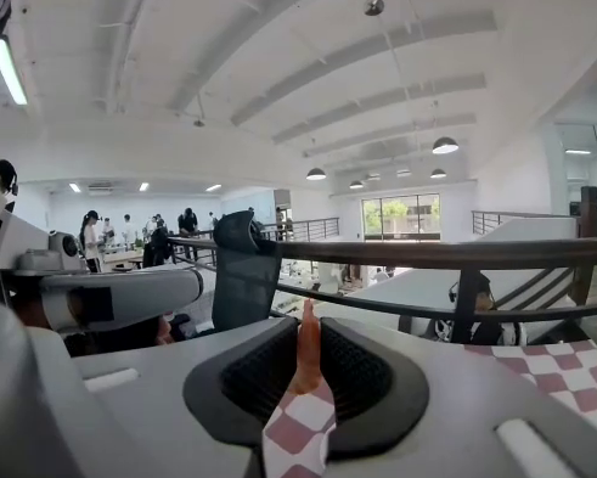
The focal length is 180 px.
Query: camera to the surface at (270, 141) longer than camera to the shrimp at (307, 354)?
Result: yes
